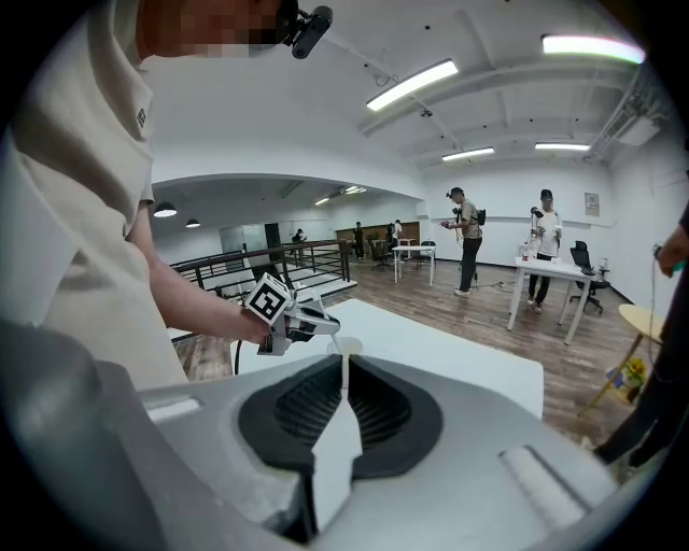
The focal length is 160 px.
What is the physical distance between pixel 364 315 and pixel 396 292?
242.1cm

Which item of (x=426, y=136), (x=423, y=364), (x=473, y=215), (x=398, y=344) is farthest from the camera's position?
(x=426, y=136)

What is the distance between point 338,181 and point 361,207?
2.898m

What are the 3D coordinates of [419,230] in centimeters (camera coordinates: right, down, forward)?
(259.3, -153.5, 540.6)

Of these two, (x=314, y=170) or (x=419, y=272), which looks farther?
(x=419, y=272)

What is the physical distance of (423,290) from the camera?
291.7 cm

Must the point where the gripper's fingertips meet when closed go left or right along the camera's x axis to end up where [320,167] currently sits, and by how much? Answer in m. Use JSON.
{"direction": "left", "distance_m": 0.469}

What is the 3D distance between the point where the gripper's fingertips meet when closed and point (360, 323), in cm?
54.6

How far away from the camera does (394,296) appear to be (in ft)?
9.085

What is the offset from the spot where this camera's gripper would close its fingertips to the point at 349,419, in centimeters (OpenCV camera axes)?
(1.3, 24.1, 15.7)

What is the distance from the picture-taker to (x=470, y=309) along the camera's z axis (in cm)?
198.3

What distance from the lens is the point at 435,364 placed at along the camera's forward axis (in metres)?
0.376

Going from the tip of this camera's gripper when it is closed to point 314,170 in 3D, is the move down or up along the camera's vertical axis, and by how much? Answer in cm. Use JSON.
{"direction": "up", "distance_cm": 188.5}

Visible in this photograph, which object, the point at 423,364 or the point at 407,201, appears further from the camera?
the point at 407,201

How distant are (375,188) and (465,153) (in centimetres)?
231.5

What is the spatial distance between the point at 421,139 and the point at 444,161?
1.198 meters

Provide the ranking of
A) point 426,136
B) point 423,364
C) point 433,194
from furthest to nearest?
point 433,194, point 426,136, point 423,364

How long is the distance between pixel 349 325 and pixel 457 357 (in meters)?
0.389

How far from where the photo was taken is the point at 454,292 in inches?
103.76

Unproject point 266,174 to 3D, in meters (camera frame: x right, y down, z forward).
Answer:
(-1.248, -1.547, 2.158)

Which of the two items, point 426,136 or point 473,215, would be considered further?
point 426,136

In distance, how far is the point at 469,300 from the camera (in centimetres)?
223.0

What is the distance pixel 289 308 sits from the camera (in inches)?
12.13

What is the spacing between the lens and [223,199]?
389.4 centimetres

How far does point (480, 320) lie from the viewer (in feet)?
5.524

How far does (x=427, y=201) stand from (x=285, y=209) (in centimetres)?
479.6

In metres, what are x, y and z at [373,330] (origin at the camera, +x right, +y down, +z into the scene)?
(0.097, 0.209, 0.573)
